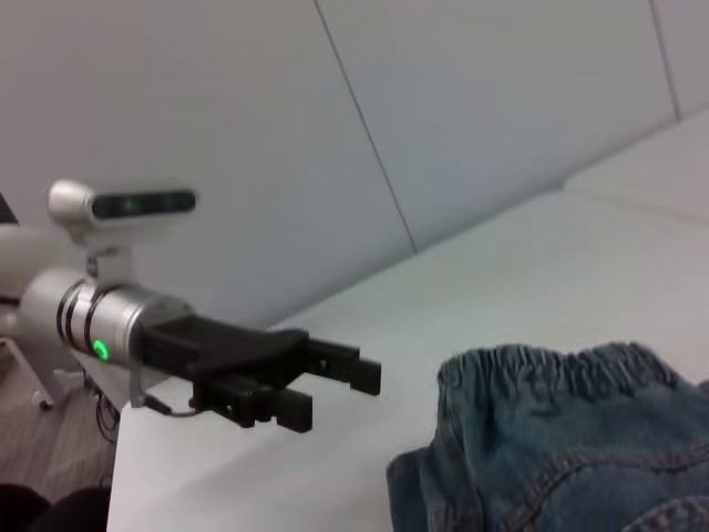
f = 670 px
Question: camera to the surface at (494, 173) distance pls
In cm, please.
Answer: Its depth is about 87.6 cm.

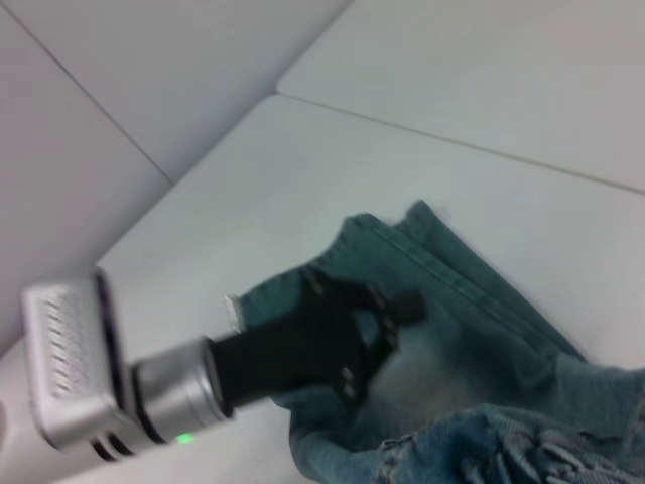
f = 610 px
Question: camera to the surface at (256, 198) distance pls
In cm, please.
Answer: Its depth is about 73.9 cm.

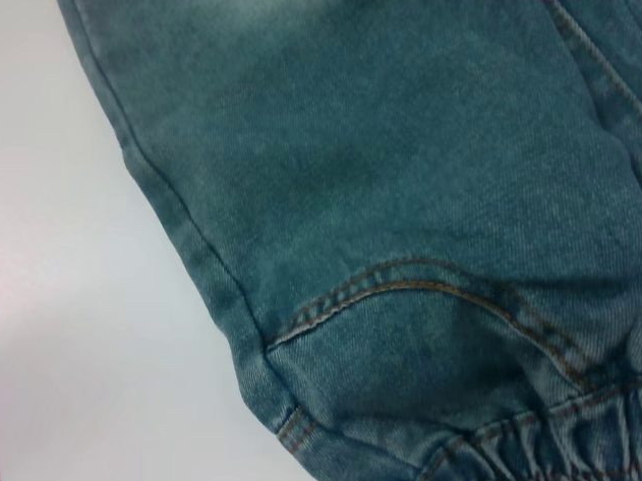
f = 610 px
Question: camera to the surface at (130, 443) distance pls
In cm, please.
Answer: Its depth is about 24.5 cm.

